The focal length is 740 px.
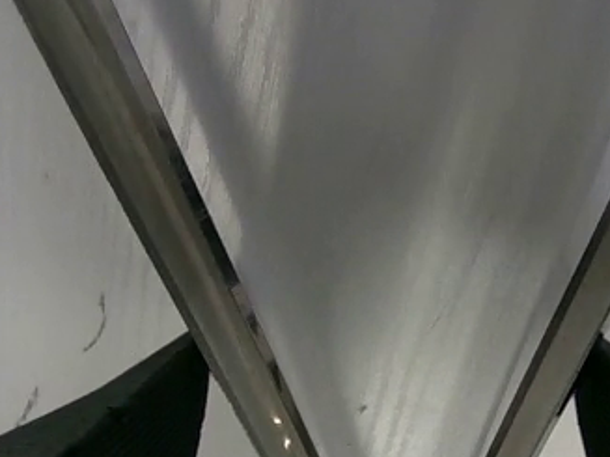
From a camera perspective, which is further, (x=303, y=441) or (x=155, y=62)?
(x=303, y=441)

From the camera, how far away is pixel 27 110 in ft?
0.48

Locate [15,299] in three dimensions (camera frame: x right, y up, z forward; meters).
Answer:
(-0.064, -0.016, 0.174)

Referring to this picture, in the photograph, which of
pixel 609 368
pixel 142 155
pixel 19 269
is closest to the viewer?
pixel 609 368

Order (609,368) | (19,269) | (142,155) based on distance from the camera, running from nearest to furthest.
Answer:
1. (609,368)
2. (142,155)
3. (19,269)

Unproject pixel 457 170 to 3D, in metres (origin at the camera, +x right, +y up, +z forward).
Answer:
(0.028, 0.011, 0.134)

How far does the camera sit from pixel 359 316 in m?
0.16

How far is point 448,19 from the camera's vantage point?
0.12 m

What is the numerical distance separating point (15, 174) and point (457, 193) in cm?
8.8

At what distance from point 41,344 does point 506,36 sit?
0.13m

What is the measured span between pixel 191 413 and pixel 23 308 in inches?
2.32

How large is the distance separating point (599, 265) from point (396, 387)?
0.05 meters

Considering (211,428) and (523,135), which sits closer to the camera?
(523,135)

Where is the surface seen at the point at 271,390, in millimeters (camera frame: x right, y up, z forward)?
(-7, -37, 166)

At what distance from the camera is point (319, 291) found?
15.5 centimetres

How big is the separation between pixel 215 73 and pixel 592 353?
8.6 centimetres

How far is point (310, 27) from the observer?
0.13 m

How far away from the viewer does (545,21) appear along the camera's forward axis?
4.59 inches

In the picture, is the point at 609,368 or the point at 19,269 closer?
the point at 609,368

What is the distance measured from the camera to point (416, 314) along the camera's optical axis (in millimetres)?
153

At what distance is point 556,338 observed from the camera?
147 millimetres

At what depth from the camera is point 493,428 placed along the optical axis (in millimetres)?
165

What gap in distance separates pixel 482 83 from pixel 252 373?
79 millimetres
